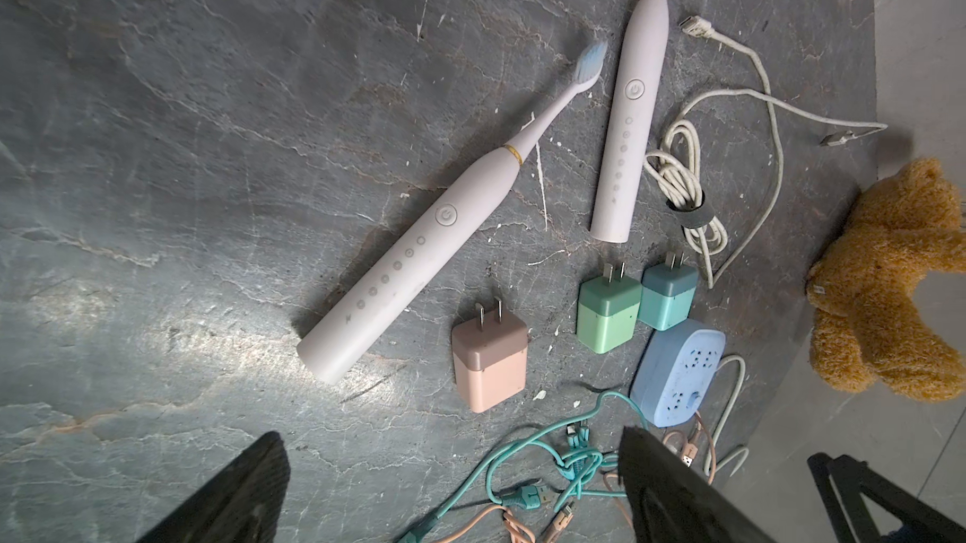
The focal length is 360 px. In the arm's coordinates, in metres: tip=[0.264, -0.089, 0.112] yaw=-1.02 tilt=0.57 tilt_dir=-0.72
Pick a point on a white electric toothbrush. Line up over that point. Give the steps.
White electric toothbrush: at (384, 291)
Going straight down, the gripper lands at: (364, 325)
Offset right in the image ≈ 0.010 m
Offset up in the image ≈ 0.013 m
Image right, in the arm's axes = (cos(yaw), sin(yaw)) = (cos(-1.02), sin(-1.02)) = (0.523, -0.852)
Image up, in the arm's axes = (-sin(yaw), cos(yaw)) = (0.852, 0.523)
Move = offset right × image right + offset up × image up = 0.010 × (0.523, -0.852) + 0.013 × (0.852, 0.523) = (0.016, -0.002) m
Goal = tip + move = (0.264, -0.089) + (0.016, -0.002) = (0.280, -0.091) m
Length of the move = √(0.016² + (-0.002)²) = 0.016 m
Lined up before the move (within 0.02 m)? 0.016 < 0.02, so yes
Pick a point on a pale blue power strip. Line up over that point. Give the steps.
Pale blue power strip: at (681, 358)
Going straight down, the gripper lands at: (364, 325)
Offset right in the image ≈ 0.278 m
Offset up in the image ≈ -0.105 m
Image right, in the arm's axes = (cos(yaw), sin(yaw)) = (cos(-1.02), sin(-1.02)) = (0.523, -0.852)
Image up, in the arm's axes = (-sin(yaw), cos(yaw)) = (0.852, 0.523)
Move = offset right × image right + offset up × image up = 0.278 × (0.523, -0.852) + (-0.105) × (0.852, 0.523) = (0.056, -0.292) m
Goal = tip + move = (0.264, -0.089) + (0.056, -0.292) = (0.320, -0.381) m
Length of the move = √(0.056² + (-0.292)²) = 0.297 m
Lined up before the move (within 0.02 m)? 0.297 ≥ 0.02, so no
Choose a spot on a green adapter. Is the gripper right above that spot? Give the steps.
Green adapter: at (610, 296)
Going straight down, the gripper lands at: (364, 325)
Offset right in the image ≈ 0.171 m
Offset up in the image ≈ -0.025 m (measured in the arm's xy plane; from this camera angle, the point appears above the landing spot)
Image right, in the arm's axes = (cos(yaw), sin(yaw)) = (cos(-1.02), sin(-1.02)) = (0.523, -0.852)
Image up, in the arm's axes = (-sin(yaw), cos(yaw)) = (0.852, 0.523)
Move = offset right × image right + offset up × image up = 0.171 × (0.523, -0.852) + (-0.025) × (0.852, 0.523) = (0.068, -0.159) m
Goal = tip + move = (0.264, -0.089) + (0.068, -0.159) = (0.332, -0.248) m
Length of the move = √(0.068² + (-0.159)²) = 0.173 m
Lined up (within 0.02 m)? 0.173 ≥ 0.02, so no
